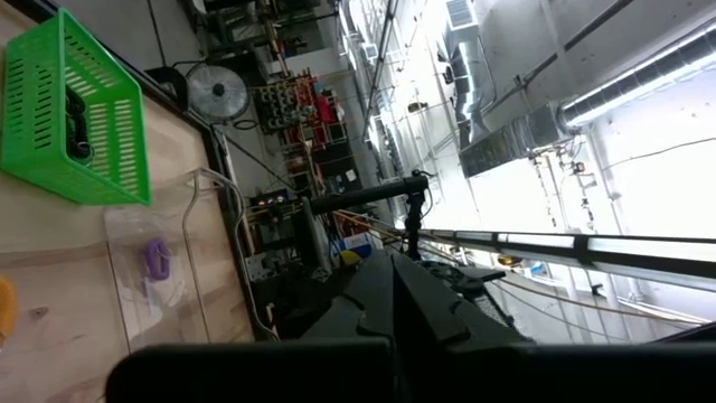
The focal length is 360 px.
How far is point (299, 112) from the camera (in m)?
4.066
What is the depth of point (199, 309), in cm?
52.5
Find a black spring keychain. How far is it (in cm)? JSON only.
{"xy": [75, 139], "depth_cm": 35.5}
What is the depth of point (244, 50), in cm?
343.3
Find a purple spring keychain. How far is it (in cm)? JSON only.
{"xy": [158, 253], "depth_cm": 45.5}
